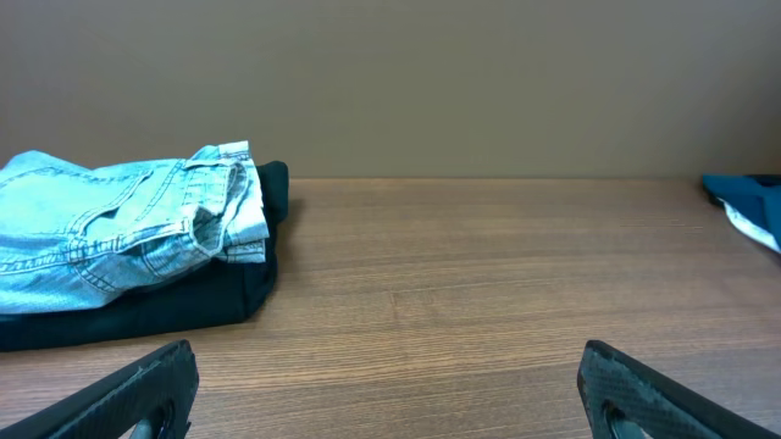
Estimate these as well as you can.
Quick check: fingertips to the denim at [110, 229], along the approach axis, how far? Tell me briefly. Something like 20.7 cm.
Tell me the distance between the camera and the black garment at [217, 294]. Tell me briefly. 32.1 cm.
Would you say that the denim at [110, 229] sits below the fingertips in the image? No.
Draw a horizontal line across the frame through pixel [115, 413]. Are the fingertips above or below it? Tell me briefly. In the frame, the fingertips are above pixel [115, 413].
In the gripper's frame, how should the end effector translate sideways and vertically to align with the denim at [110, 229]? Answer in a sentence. In the gripper frame, pointing the fingers straight at the denim at [110, 229] calls for a shift of 22.4 cm to the left and 7.2 cm down.
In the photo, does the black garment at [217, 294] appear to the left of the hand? yes
